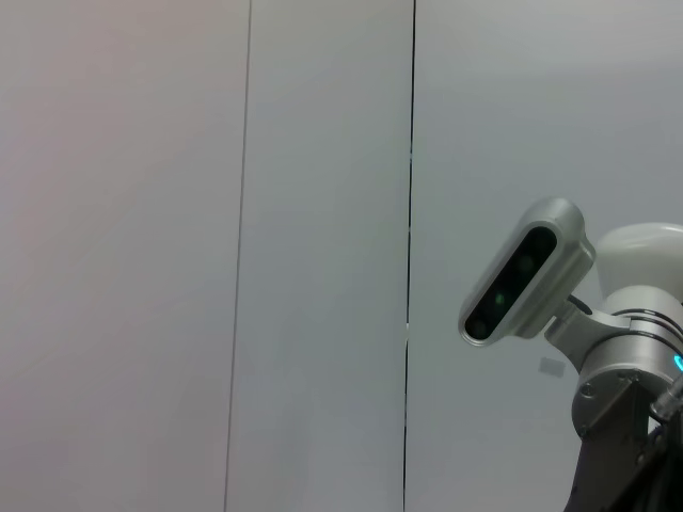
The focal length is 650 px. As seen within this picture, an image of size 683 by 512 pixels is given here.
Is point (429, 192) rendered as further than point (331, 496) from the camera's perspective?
Yes

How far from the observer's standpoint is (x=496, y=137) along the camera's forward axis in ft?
2.903

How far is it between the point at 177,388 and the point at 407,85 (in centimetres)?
58.2

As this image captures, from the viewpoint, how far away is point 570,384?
2.733 ft

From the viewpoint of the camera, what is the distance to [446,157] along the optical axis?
915 millimetres

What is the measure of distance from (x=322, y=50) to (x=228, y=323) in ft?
1.098

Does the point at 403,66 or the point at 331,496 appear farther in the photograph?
the point at 403,66

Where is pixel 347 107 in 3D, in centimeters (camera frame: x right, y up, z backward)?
(1.5, 18.1, -77.6)

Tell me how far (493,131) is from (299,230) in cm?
35.6

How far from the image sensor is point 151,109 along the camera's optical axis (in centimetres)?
49.3

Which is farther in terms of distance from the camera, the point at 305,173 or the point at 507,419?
the point at 507,419

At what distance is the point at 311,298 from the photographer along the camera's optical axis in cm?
70.3

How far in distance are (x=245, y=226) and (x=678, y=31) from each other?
0.585m

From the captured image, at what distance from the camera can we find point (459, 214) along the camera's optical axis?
905 mm

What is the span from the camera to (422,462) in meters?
0.917

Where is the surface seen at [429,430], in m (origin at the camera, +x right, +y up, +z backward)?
(0.133, -0.241, -0.914)

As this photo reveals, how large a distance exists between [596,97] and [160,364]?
2.088 ft

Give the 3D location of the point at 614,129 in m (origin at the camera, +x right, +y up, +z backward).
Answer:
(0.349, 0.162, -0.819)

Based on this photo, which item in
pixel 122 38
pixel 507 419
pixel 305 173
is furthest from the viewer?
pixel 507 419

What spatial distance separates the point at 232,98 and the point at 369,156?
0.920 feet

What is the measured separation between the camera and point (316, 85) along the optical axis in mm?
714

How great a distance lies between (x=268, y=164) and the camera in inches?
24.87

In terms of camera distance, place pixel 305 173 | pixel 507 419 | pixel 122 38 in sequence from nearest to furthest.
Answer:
pixel 122 38, pixel 305 173, pixel 507 419
